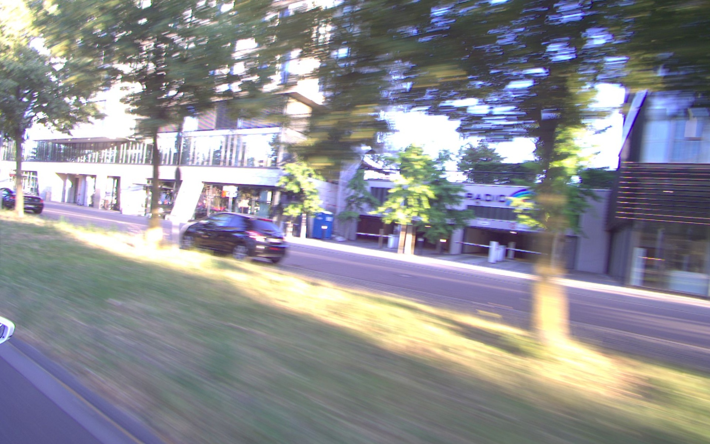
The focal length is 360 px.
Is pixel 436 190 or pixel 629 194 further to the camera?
pixel 436 190

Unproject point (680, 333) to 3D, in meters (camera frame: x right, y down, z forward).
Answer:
(7.09, 2.14, 8.00)

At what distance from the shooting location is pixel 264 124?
5615mm

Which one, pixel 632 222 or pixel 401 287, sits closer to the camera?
pixel 401 287

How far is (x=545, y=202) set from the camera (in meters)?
5.03

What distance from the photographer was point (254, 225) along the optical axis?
11.1 meters

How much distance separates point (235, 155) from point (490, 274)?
21.1 metres

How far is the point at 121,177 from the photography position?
36.5 metres

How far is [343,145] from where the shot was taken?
5.49 m

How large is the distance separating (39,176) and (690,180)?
63.2m

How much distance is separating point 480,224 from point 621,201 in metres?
12.9

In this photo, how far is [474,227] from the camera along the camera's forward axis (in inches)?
1131

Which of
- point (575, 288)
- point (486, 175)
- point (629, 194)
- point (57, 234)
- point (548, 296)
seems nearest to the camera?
point (548, 296)

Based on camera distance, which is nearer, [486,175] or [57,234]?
[57,234]

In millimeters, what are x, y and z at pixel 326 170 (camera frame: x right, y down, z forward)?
(-419, -819, 5085)

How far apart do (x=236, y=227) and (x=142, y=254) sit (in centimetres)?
260

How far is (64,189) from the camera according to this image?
4597 cm

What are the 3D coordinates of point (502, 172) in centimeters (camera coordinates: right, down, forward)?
(1117, -434, 2794)

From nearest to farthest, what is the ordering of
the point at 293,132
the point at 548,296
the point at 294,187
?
1. the point at 548,296
2. the point at 293,132
3. the point at 294,187

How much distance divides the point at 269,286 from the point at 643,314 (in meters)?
9.92

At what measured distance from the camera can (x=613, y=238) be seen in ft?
76.6

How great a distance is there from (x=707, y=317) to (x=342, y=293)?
1091cm

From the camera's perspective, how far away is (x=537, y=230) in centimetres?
510
